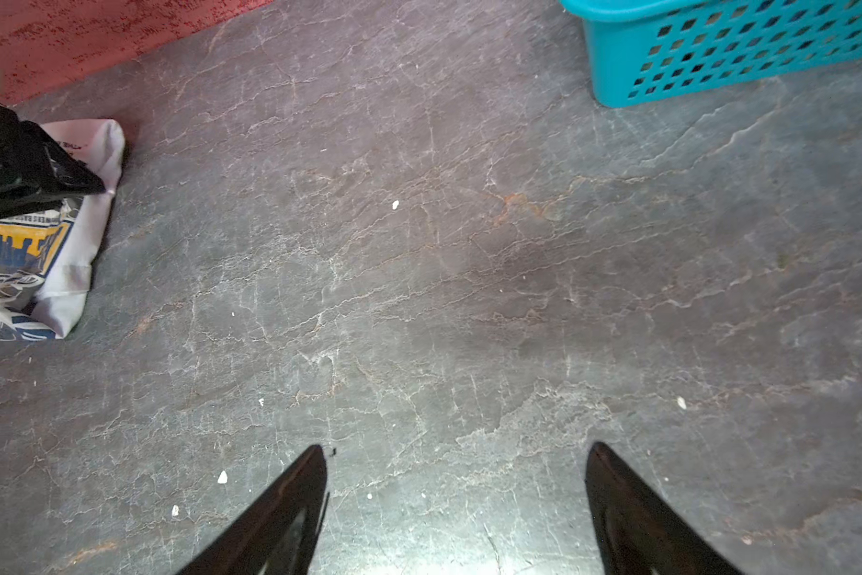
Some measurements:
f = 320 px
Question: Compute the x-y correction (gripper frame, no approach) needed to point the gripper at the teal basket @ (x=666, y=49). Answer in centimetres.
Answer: Move 11.9 centimetres to the right and 11.4 centimetres up.

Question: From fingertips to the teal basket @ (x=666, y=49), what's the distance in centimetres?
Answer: That's about 22.0 centimetres.

